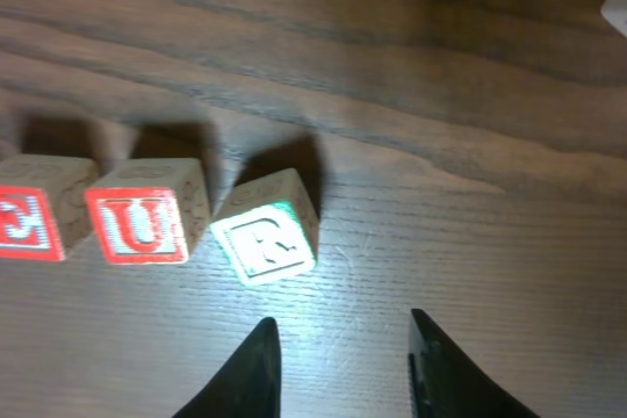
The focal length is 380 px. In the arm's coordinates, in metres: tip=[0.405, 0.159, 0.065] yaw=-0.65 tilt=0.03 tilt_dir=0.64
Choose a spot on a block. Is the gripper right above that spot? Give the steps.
Block: pixel (264, 226)
Where the gripper would land: (333, 221)
Gap right in the picture ~ -0.024 m
Gap up in the picture ~ 0.012 m
Picture right, in the arm's axes = (cos(yaw), sin(yaw)) = (cos(-0.65), sin(-0.65)) = (0.796, -0.605)
Picture up, in the arm's axes = (-sin(yaw), cos(yaw)) = (0.605, 0.796)
Move = gap right * picture right + gap up * picture up = -0.024 * (0.796, -0.605) + 0.012 * (0.605, 0.796) = (-0.012, 0.024) m
New position = tip + move = (0.405, 0.159) + (-0.012, 0.024) = (0.393, 0.183) m
Length of the move = sqrt((-0.012)**2 + 0.024**2) = 0.027 m
Lined up (within 0.02 m)? 0.027 >= 0.02, so no
